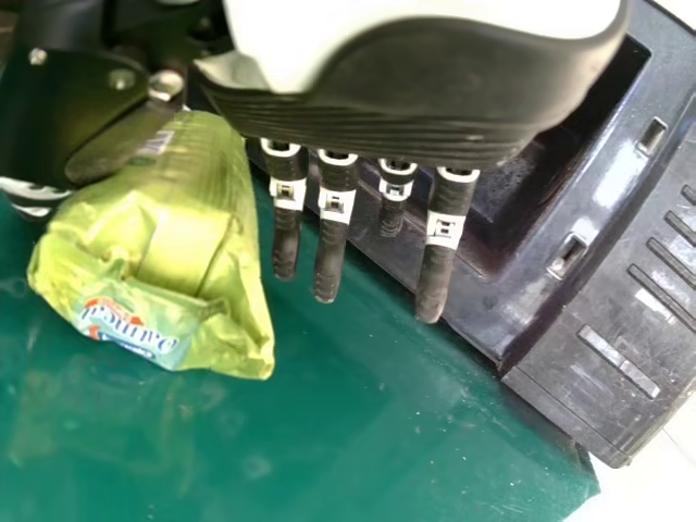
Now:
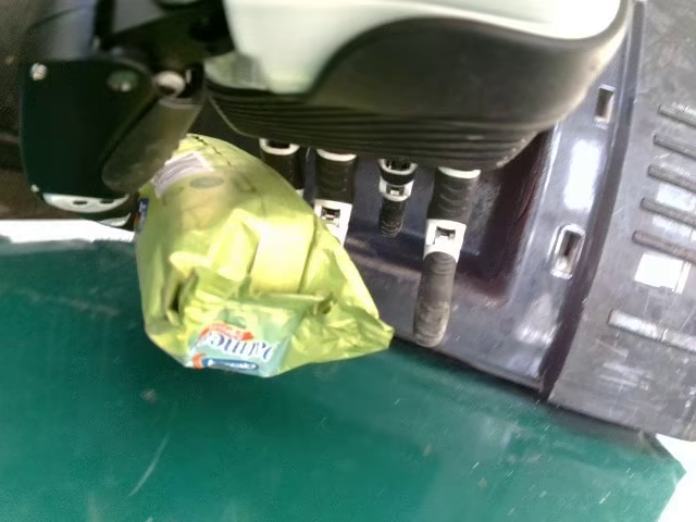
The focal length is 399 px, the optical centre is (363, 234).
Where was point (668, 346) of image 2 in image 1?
[623, 375]
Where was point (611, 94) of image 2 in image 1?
[663, 128]
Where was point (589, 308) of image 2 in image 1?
[567, 314]
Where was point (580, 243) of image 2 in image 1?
[581, 252]
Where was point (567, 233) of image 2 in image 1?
[573, 239]
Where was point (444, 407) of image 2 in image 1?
[410, 353]
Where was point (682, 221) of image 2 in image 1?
[678, 272]
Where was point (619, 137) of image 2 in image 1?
[653, 172]
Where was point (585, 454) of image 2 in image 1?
[515, 439]
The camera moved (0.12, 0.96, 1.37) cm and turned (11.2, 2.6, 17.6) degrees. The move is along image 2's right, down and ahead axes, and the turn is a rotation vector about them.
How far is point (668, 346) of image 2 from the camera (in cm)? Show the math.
In image 1: (623, 375)
Lens distortion: too large to triangulate
Depth by eye ≈ 15.8 cm
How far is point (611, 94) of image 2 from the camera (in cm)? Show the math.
In image 1: (663, 128)
Lens distortion: too large to triangulate
Depth by eye ≈ 20.3 cm
